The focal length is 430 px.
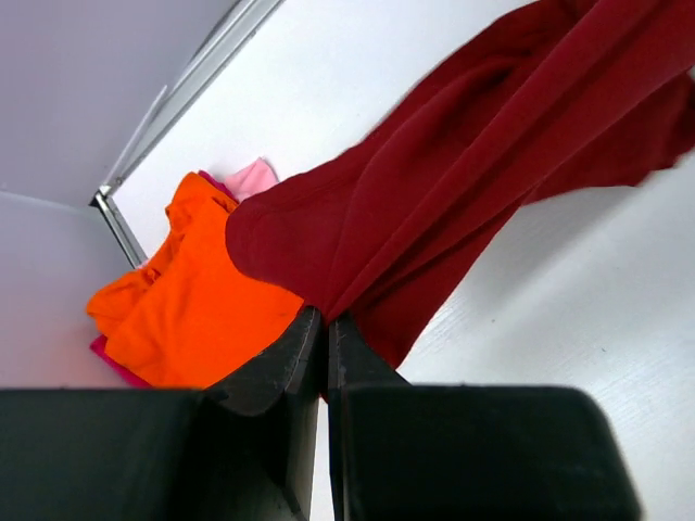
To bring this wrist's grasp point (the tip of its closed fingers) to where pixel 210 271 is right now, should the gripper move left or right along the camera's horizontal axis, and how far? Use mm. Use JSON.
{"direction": "left", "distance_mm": 131}

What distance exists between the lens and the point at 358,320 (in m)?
0.138

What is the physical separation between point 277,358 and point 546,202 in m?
0.358

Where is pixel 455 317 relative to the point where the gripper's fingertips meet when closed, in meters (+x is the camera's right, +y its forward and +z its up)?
(0.114, 0.261, -0.031)

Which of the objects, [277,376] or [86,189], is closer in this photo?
[277,376]

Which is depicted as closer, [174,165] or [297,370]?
[297,370]

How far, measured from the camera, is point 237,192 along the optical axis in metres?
0.490

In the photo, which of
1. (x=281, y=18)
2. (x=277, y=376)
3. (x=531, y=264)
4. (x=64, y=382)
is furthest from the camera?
(x=281, y=18)

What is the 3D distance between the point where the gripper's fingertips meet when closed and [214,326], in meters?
0.320

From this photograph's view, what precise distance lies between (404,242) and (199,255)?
355 millimetres

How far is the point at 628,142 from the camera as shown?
0.291 metres

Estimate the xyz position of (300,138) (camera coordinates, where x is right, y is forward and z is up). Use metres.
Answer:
(-0.048, 0.482, 0.147)

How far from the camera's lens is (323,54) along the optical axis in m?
0.475

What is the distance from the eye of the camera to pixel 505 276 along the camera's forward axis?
1.295 feet

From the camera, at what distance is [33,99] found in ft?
1.531

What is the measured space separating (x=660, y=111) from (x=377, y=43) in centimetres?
28.0

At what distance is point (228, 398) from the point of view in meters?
0.070

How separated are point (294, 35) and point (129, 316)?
1.218 feet

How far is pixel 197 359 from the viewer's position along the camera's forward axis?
45.2cm

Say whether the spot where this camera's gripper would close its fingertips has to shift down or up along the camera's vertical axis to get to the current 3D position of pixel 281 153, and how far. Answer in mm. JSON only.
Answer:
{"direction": "up", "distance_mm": 149}

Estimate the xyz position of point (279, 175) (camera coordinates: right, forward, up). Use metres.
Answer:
(-0.073, 0.490, 0.106)

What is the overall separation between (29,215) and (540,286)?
1.995 feet

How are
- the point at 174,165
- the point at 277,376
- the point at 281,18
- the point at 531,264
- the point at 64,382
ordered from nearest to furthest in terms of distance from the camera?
the point at 277,376, the point at 531,264, the point at 64,382, the point at 281,18, the point at 174,165

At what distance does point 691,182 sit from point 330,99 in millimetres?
345

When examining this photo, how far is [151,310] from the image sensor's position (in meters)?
0.461

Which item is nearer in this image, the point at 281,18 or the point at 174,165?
the point at 281,18

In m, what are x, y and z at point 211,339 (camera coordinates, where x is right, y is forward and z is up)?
(-0.137, 0.443, -0.075)
